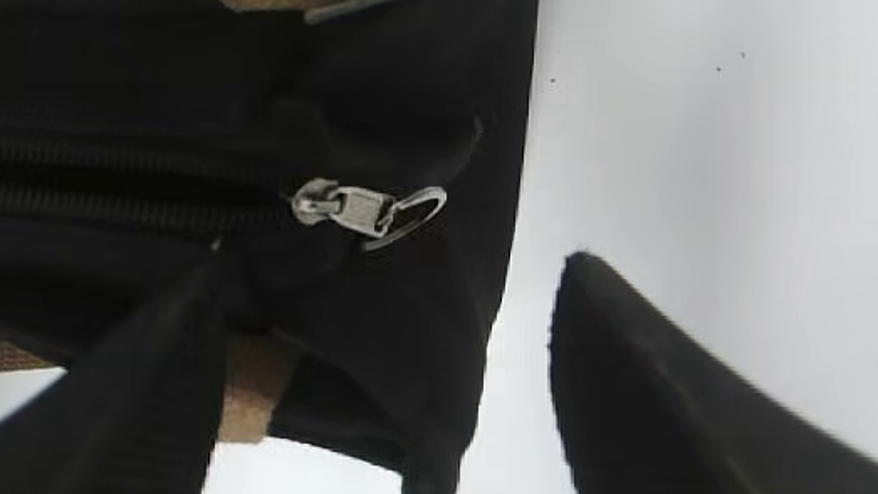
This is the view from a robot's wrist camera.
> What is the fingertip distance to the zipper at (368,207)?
4.2 cm
